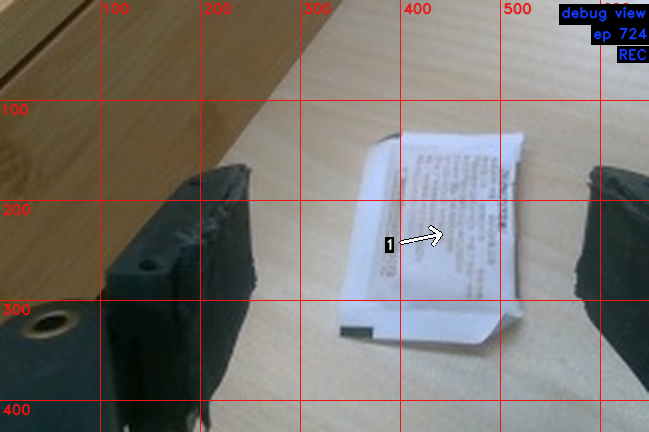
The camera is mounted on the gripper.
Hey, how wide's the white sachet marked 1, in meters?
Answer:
0.048
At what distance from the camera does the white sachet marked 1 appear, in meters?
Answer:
0.167
